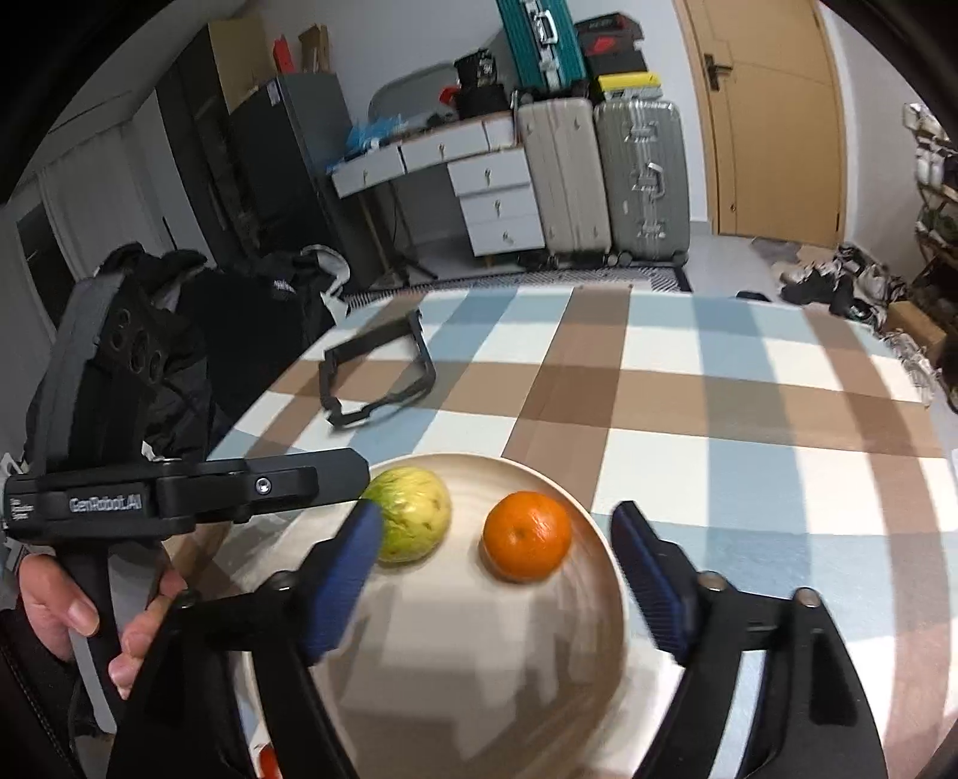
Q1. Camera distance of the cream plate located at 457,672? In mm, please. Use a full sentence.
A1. Measured from the camera, the cream plate located at 457,672 is 153 mm away.

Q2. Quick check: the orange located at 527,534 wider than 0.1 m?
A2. No.

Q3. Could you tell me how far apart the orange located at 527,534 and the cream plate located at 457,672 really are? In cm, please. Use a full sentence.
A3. A string stretched from the orange located at 527,534 to the cream plate located at 457,672 would measure 8.3 cm.

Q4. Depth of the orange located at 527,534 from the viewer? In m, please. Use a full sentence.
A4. The distance from the camera to the orange located at 527,534 is 0.167 m.

